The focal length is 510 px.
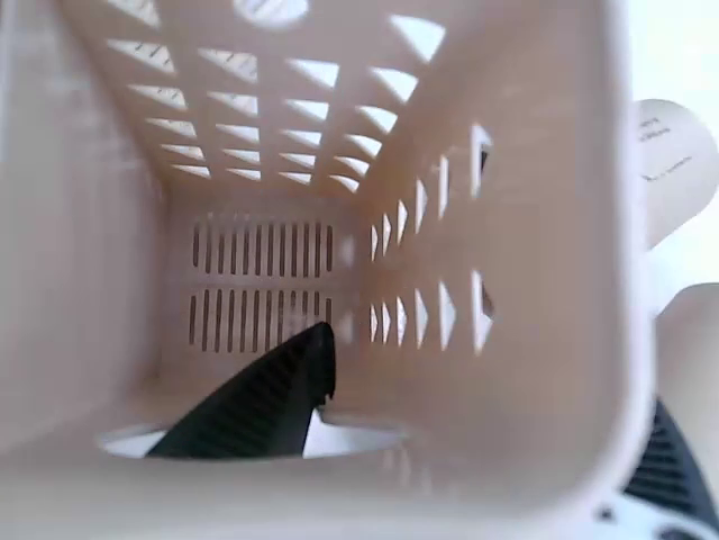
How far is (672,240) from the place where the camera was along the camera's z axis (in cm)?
22.7

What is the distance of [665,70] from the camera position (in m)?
0.238
